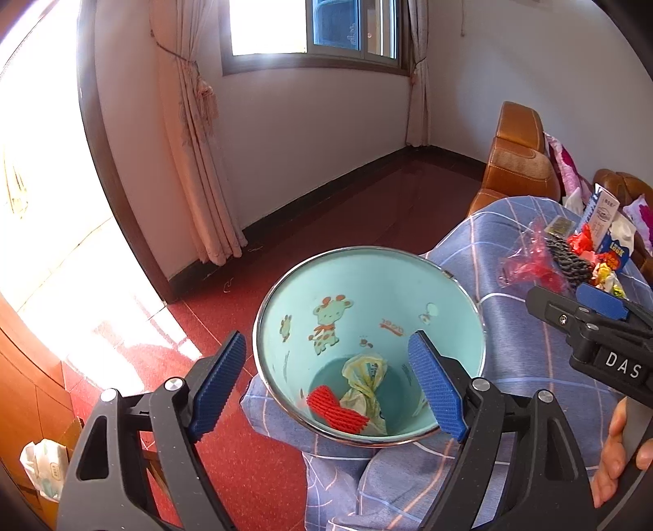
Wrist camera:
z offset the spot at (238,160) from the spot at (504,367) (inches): 32.7
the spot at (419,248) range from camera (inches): 50.8
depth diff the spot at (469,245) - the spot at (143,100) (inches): -8.8
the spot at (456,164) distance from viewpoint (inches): 89.6
